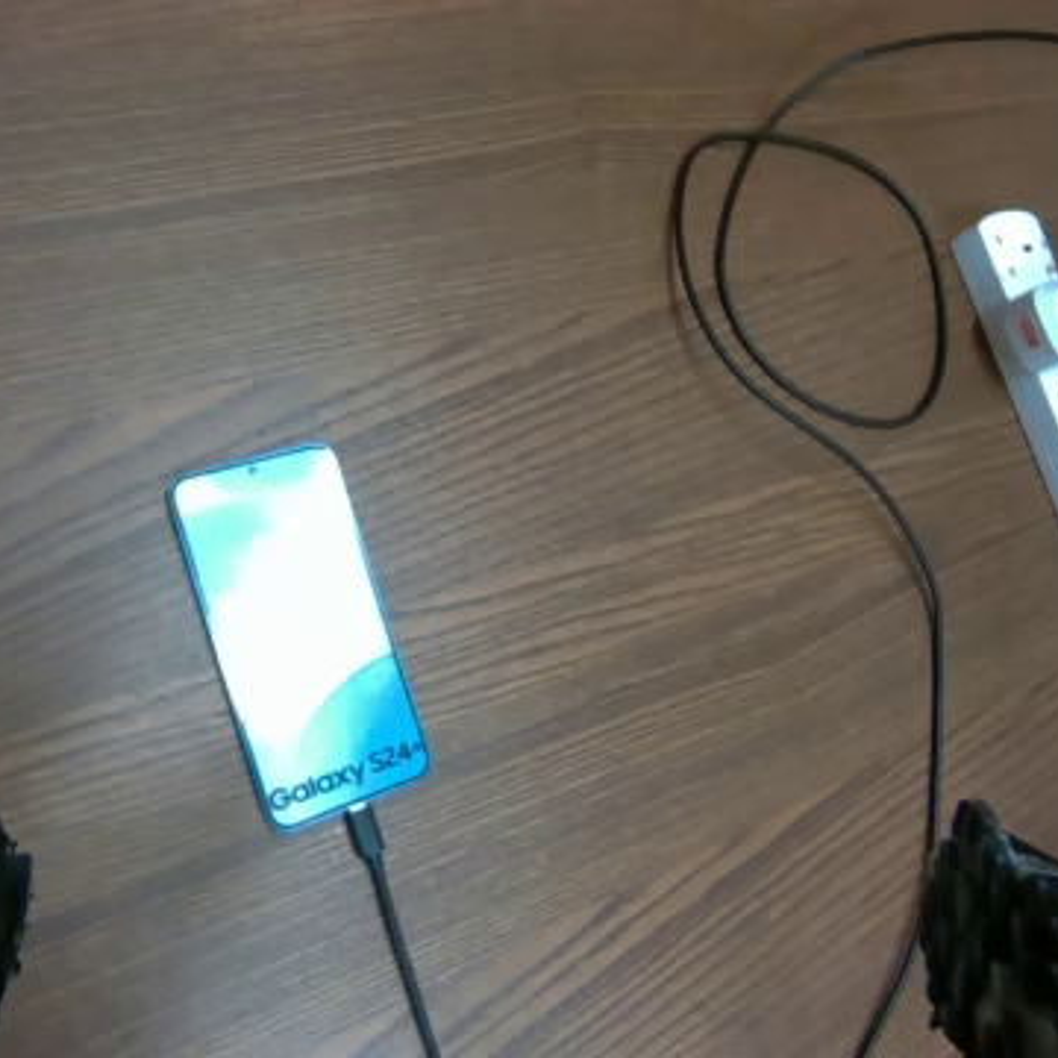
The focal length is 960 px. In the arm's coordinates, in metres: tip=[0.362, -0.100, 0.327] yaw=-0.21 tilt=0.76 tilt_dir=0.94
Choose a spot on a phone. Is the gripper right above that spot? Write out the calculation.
Phone: at (283, 574)
Where the gripper would land: (194, 771)
Error right in the image: about 0.031 m
Error up in the image: about 0.084 m
Image right, in the arm's axes = (cos(yaw), sin(yaw)) = (cos(-0.21), sin(-0.21)) = (0.978, -0.208)
Image up, in the arm's axes = (-sin(yaw), cos(yaw)) = (0.208, 0.978)
Move = error right * image right + error up * image up = 0.031 * (0.978, -0.208) + 0.084 * (0.208, 0.978) = (0.048, 0.076) m
Target = tip + move = (0.362, -0.100) + (0.048, 0.076) = (0.410, -0.024) m
Distance to move = sqrt(0.048^2 + 0.076^2) = 0.090 m
Lined up (within 0.02 m)? 0.090 >= 0.02, so no
